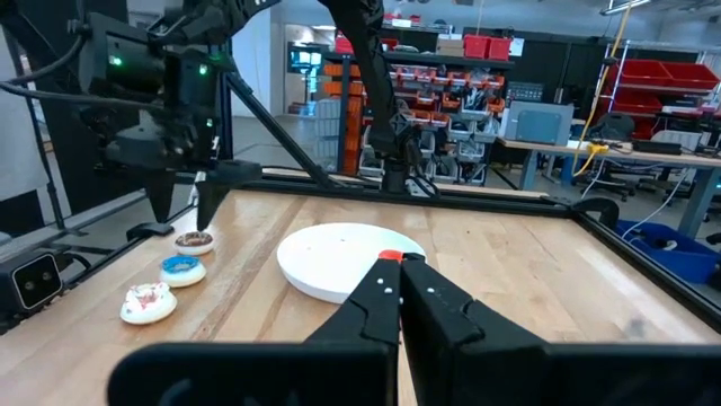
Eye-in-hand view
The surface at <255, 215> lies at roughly 63.2 cm from the camera.
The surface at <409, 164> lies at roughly 74.0 cm from the camera.
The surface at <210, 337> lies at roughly 33.8 cm from the camera.
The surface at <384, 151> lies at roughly 72.7 cm from the camera.
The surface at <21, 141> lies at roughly 192.9 cm from the camera.
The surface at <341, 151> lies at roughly 254.1 cm from the camera.
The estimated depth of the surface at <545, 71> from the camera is 346.4 cm.
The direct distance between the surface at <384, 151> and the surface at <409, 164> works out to 5.7 cm.
